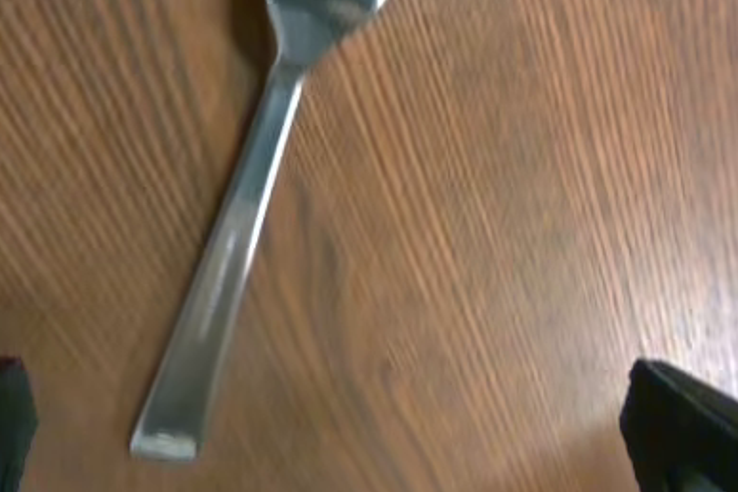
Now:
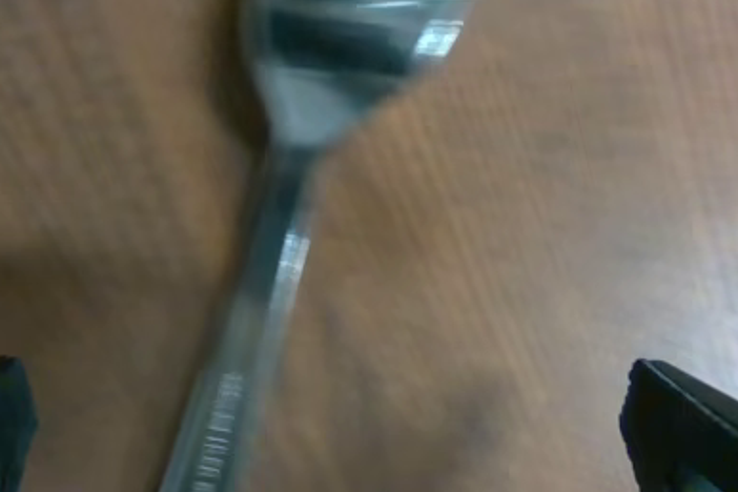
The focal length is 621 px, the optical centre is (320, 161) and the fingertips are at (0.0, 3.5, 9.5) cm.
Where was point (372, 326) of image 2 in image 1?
[337, 207]
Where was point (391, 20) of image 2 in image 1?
out of view
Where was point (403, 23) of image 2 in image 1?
out of view
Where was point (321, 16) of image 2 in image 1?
out of view
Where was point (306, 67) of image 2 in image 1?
[298, 6]
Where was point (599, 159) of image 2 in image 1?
[505, 86]
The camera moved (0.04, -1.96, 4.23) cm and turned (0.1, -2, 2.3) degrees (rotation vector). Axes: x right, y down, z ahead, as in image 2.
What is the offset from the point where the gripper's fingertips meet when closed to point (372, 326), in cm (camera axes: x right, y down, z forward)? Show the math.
Same point in image 1: (337, 207)
Lens distortion: small
Without the rotation = (337, 207) rotated by (-0.1, 2, -2.3) degrees = (361, 207)
Parallax in y = 207 − 326 = -119 px
Pixels from centre = 207 − 161 = 46 px
Depth = (focal length × move down − pixels from centre × move ahead) ÷ parallax = (621 × (-1.96) − 46 × 4.23) ÷ (-119) = (-1217.16 − 194.58) ÷ (-119) = -1411.74 ÷ (-119) = 11.9 cm
Right of the camera = (x − centre x) × depth ÷ focal length = (372 − 320) × 11.9 ÷ 621 = 1.0 cm
Down from the camera = (y − centre y) × depth ÷ focal length = (326 − 161) × 11.9 ÷ 621 = 3.2 cm
From the fingertips = (right, down, depth) − fingertips = (1.0, 3.2, 11.9) − (0.0, 3.5, 9.5) = (1.0, -0.3, 2.4) cm
Between the fingers? no
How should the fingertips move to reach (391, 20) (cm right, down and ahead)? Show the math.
Same point in image 1: out of view, so can't triangulate
Depth ≈ 8.7 cm
Right of the camera = (x − centre x) × depth ÷ focal length = (391 − 320) × 8.7 ÷ 621 = 1.0 cm
Down from the camera = (y − centre y) × depth ÷ focal length = (20 − 161) × 8.7 ÷ 621 = -2.0 cm
From the fingertips = (right, down, depth) − fingertips = (1.0, -2.0, 8.7) − (0.0, 3.5, 9.5) = (1.0, -5.5, -0.8) cm
Between the fingers? no
